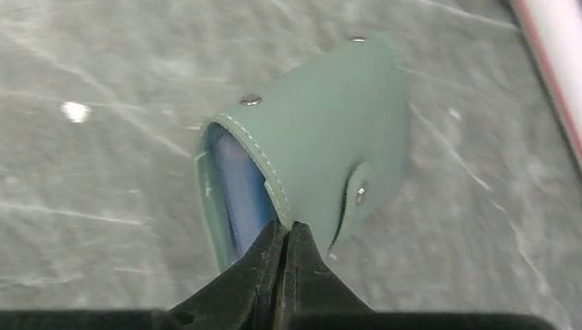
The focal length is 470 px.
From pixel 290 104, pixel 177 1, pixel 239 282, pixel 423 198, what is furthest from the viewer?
pixel 423 198

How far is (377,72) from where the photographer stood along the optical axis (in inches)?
7.23

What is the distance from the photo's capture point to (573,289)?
10.54 inches

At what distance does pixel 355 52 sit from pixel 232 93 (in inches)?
2.55

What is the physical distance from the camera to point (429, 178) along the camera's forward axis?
0.796 ft

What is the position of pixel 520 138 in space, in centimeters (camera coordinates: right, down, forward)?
(12.3, -1.4, 24.6)

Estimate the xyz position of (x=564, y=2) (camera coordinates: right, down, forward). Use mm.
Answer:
(124, -74, 209)

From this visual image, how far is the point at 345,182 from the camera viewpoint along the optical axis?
171mm

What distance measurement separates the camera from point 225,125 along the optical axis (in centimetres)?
14.5

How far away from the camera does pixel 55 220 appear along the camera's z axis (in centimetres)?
21.9

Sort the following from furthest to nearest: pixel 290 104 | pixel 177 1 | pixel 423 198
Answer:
pixel 423 198, pixel 177 1, pixel 290 104

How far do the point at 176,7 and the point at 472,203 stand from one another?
0.586ft

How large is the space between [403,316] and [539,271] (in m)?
0.27

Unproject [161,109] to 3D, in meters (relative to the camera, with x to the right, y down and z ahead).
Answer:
(-0.060, -0.025, 0.218)

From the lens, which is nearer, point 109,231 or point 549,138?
point 109,231

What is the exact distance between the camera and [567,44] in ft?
0.70

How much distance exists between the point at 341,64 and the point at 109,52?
0.347 feet

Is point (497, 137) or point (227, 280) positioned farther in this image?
point (497, 137)

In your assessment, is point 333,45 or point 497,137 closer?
point 333,45

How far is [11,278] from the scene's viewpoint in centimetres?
22.1

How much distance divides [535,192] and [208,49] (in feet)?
0.62

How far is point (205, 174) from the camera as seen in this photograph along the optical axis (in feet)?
0.56

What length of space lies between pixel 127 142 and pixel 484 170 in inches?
7.14
